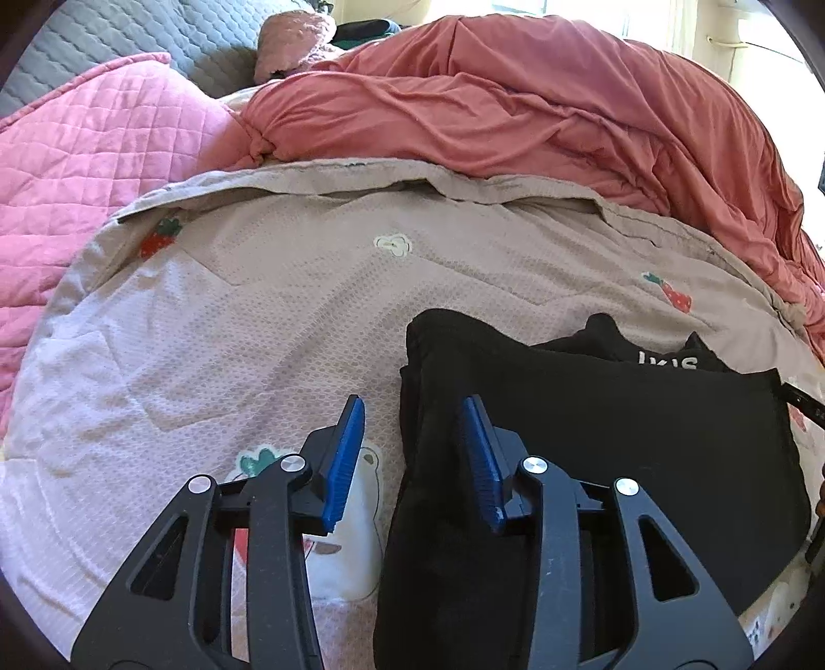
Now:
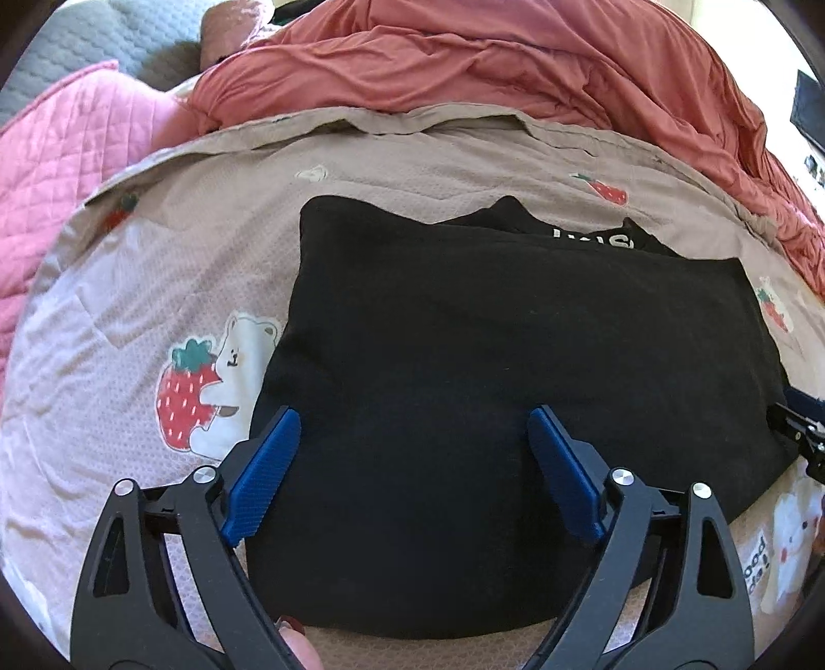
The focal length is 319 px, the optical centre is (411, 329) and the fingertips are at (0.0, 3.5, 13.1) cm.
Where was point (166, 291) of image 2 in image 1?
[224, 373]
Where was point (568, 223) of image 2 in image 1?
[648, 341]
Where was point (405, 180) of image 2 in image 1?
[499, 273]
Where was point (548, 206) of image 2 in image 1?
[630, 317]
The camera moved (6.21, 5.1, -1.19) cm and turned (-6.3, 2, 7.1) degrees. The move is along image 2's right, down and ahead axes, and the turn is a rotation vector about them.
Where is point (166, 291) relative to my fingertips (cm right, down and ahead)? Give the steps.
In image 1: (224, 373)
Lens distortion: too large to triangulate
Depth by eye ~ 18.3 cm
Right of the camera ~ -18.1 cm
Down from the camera ~ -2.8 cm
From the fingertips = (right, down, depth) - fingertips = (-18.1, -2.8, 18.3) - (0.0, 3.5, 13.1) = (-18.1, -6.3, 5.2) cm
Between the fingers? no
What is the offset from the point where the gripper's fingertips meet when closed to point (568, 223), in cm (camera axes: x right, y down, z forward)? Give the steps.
In image 1: (648, 341)
Lens distortion: too large to triangulate
Depth by eye ~ 23.6 cm
Right of the camera ~ 13.3 cm
Down from the camera ~ -8.9 cm
From the fingertips = (right, down, depth) - fingertips = (13.3, -8.9, 23.6) - (0.0, 3.5, 13.1) = (13.3, -12.4, 10.5) cm
Between the fingers? no
